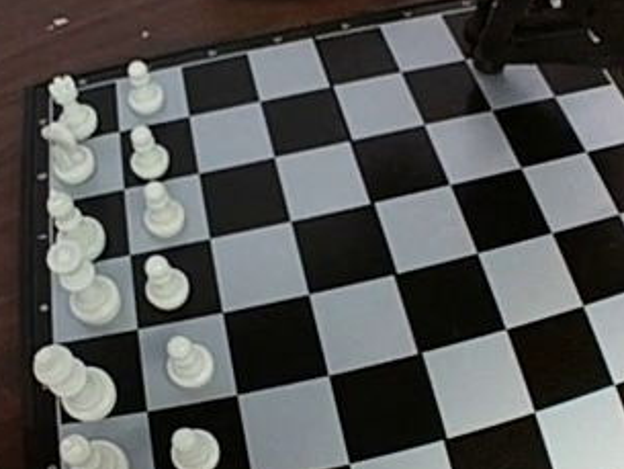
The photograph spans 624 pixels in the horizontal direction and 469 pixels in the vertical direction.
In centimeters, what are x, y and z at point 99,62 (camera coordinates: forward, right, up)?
(33.6, -11.0, 8.9)

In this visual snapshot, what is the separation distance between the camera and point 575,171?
0.270m

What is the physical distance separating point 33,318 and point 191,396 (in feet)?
0.234

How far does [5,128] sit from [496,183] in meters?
0.234

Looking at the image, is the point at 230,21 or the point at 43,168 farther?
the point at 230,21

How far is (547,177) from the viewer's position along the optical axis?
0.270 metres

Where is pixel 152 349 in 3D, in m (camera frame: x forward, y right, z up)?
(0.240, -0.056, -0.042)

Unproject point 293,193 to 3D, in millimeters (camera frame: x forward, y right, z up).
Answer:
(271, -7, 16)

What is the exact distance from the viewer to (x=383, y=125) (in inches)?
11.26

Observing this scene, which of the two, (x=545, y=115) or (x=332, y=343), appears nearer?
(x=332, y=343)

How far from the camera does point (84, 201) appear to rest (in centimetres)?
27.2

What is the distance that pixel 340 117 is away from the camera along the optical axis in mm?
290

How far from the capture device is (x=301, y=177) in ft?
0.900

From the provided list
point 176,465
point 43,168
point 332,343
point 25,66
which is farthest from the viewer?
point 25,66

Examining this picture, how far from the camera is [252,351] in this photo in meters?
0.238

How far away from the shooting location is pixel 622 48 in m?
0.207

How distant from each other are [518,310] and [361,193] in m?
0.076

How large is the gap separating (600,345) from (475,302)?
0.161ft

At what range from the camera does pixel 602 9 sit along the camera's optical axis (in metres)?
0.195

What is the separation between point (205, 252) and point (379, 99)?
102 millimetres

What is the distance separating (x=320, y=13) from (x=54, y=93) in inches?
5.85

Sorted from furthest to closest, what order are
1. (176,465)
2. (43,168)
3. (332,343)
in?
(43,168) → (332,343) → (176,465)
